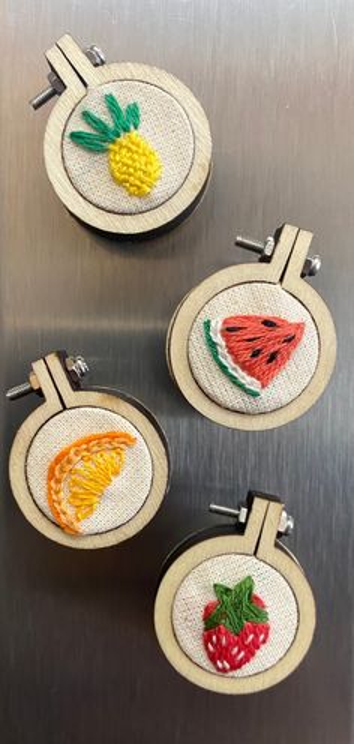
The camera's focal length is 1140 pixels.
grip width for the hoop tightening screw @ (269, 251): 0.5 centimetres
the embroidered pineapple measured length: 2.6 centimetres
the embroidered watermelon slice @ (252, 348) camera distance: 29.3 centimetres
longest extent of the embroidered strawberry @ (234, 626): 2.6 centimetres
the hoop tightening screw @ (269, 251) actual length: 2.3 centimetres
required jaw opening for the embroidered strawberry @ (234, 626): 1.8 centimetres
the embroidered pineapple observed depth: 29.6 centimetres
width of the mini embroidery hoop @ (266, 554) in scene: 4.2 centimetres
